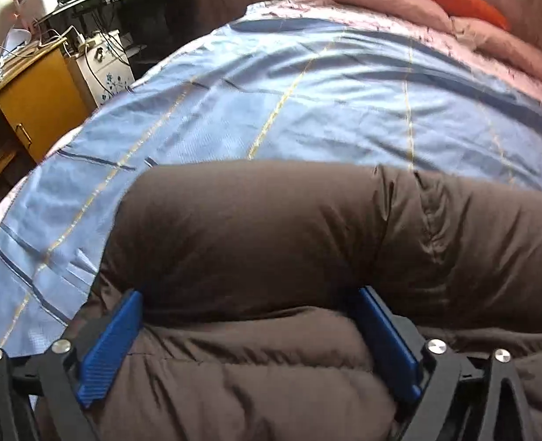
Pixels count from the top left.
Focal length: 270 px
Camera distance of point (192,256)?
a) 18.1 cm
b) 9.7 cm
b)
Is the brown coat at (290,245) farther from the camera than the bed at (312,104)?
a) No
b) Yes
a)
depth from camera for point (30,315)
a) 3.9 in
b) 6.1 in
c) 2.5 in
b)
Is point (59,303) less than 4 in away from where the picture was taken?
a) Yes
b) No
b)
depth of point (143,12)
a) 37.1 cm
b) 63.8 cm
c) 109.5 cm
c)
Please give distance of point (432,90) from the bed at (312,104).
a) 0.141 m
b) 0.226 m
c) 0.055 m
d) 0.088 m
b)
